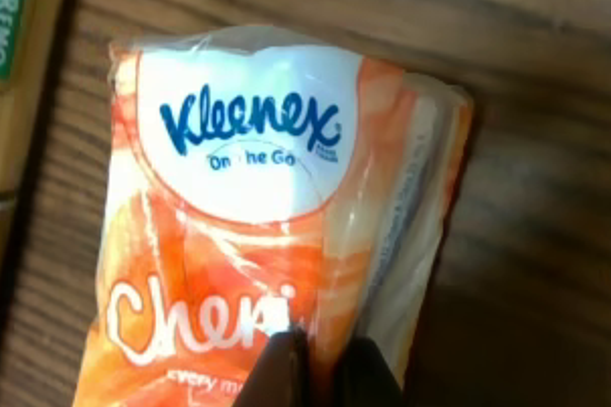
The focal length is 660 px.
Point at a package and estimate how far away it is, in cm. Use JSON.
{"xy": [290, 142], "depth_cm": 8.1}
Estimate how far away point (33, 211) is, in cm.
13.7
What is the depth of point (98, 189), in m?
0.131
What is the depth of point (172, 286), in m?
0.091
